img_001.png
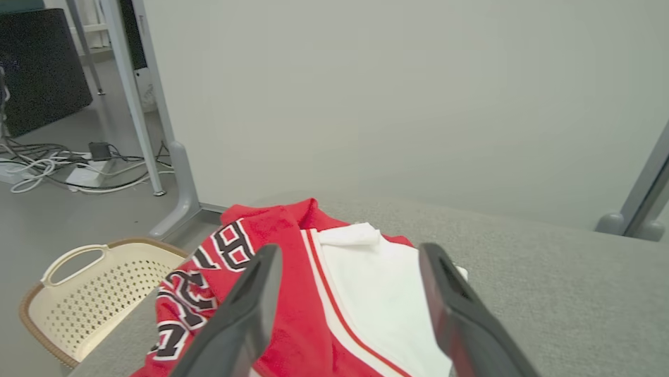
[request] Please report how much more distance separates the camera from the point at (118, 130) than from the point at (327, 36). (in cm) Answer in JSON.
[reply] {"value_cm": 109.3}
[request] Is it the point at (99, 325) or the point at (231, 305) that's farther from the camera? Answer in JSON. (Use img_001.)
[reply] {"value": "point at (99, 325)"}
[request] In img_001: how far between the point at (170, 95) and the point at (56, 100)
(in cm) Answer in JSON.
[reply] {"value_cm": 137.9}
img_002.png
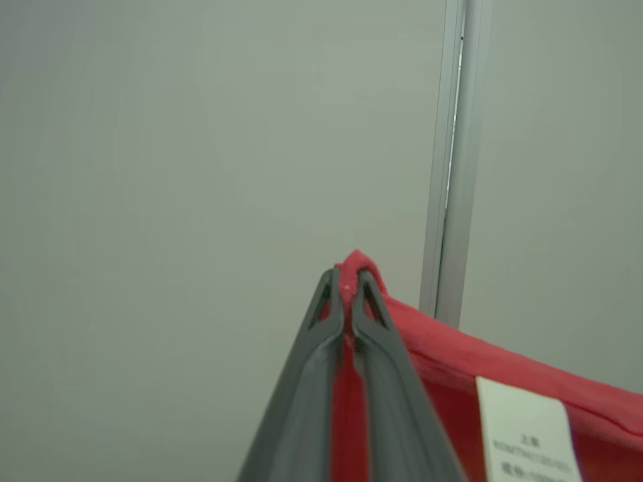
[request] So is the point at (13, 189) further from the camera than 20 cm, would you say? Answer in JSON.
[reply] {"value": true}
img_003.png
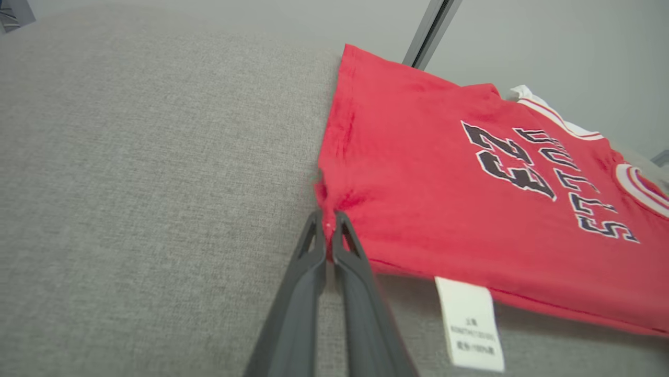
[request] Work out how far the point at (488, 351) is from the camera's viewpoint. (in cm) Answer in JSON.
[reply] {"value_cm": 9.1}
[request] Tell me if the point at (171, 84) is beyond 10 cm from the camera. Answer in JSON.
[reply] {"value": true}
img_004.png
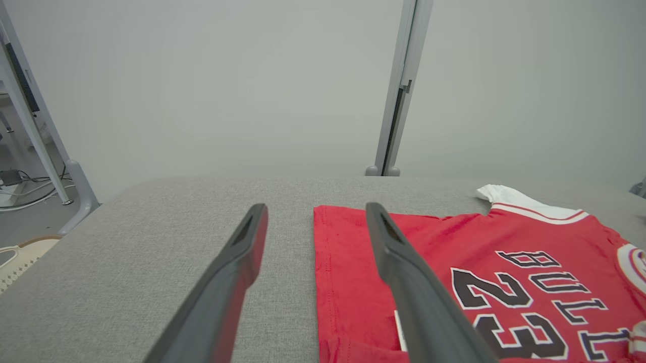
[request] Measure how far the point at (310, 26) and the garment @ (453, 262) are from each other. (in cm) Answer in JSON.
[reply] {"value_cm": 62.4}
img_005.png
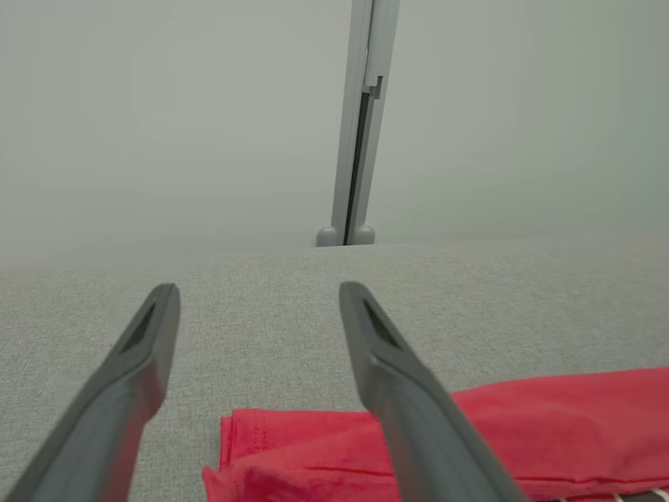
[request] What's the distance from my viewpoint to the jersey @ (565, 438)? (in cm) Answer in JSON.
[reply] {"value_cm": 20.9}
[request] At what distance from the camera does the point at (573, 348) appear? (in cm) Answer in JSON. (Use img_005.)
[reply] {"value_cm": 31.4}
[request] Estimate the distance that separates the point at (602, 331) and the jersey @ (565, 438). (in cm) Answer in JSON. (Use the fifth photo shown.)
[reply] {"value_cm": 16.0}
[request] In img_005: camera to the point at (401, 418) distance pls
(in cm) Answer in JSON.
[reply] {"value_cm": 7.2}
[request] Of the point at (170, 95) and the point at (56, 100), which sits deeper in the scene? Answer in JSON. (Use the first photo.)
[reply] {"value": "point at (56, 100)"}
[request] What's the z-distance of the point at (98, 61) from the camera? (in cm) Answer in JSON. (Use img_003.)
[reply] {"value_cm": 20.9}
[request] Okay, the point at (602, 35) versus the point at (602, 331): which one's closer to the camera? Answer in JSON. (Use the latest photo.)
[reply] {"value": "point at (602, 331)"}
